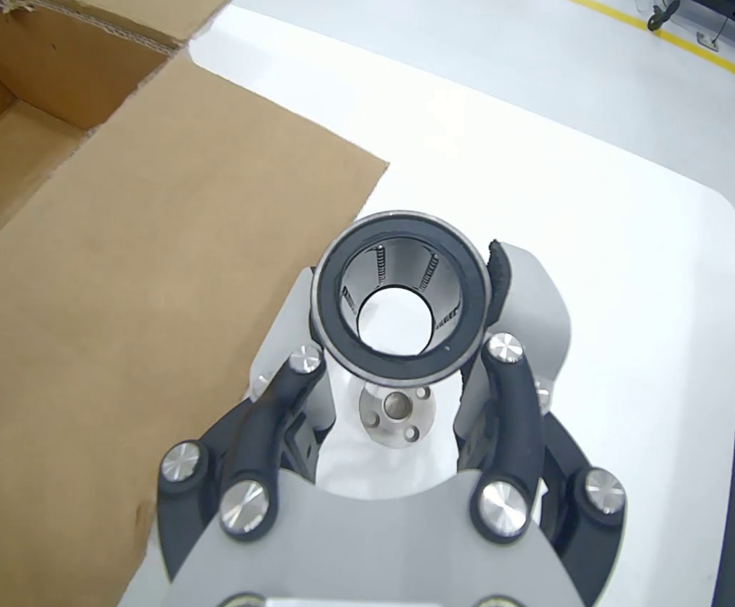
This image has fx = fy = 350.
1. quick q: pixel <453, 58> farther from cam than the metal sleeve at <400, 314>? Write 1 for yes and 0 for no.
1
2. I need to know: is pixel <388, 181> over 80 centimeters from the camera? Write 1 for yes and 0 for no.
0
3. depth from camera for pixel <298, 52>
37.0 centimeters
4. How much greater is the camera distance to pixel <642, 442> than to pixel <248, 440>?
20.2 centimeters
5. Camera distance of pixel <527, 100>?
117.6 centimeters
